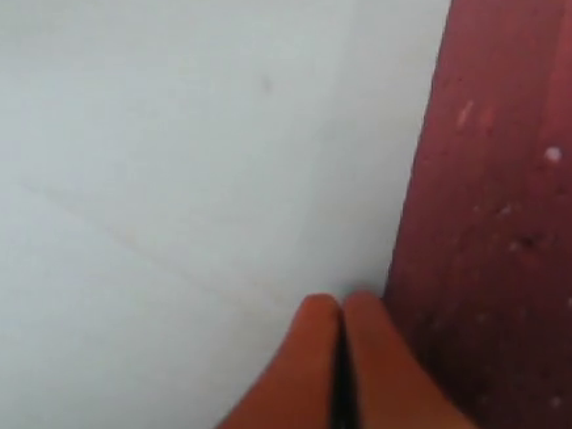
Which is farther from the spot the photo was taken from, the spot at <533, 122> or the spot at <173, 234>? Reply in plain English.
Comparing the spot at <533, 122> with the spot at <173, 234>, the object at greater depth is the spot at <173, 234>.
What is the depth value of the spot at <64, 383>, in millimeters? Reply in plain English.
The spot at <64, 383> lies at roughly 129 millimetres from the camera.
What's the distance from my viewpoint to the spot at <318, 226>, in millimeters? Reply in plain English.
In this image, the depth of the spot at <318, 226> is roughly 139 millimetres.
